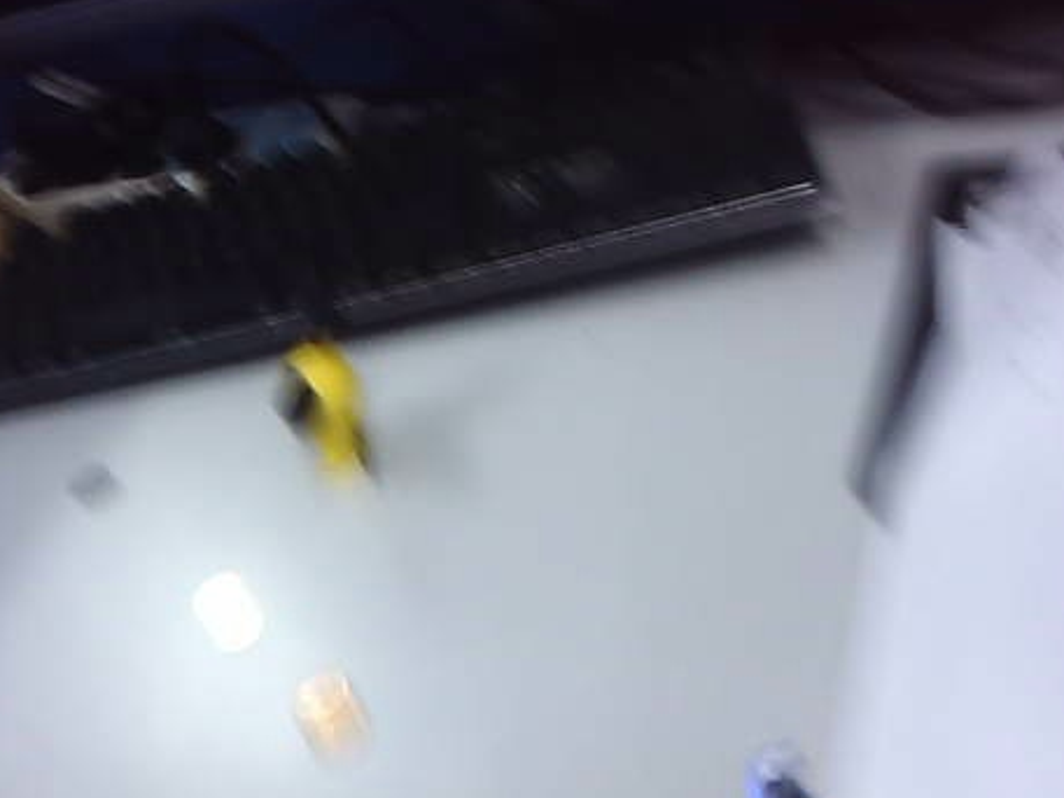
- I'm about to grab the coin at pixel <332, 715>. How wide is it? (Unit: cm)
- About 2.1 centimeters
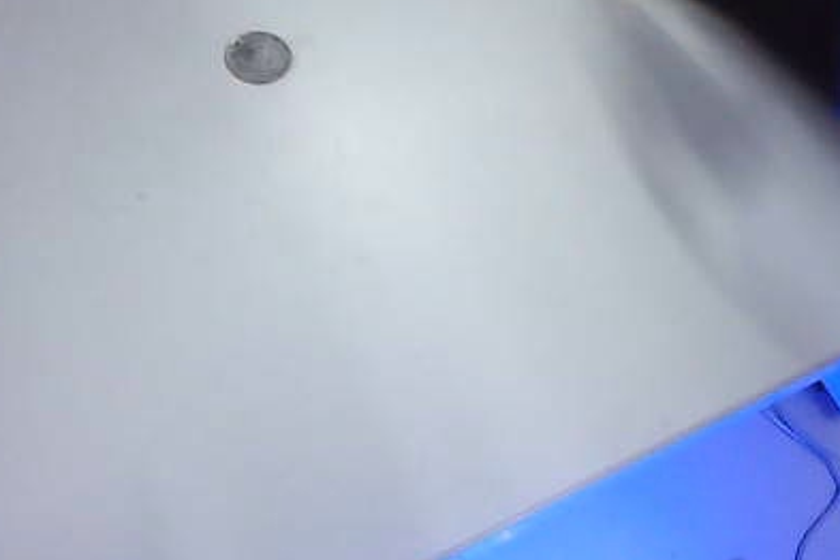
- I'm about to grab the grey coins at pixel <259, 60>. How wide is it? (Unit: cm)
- About 2.0 centimeters
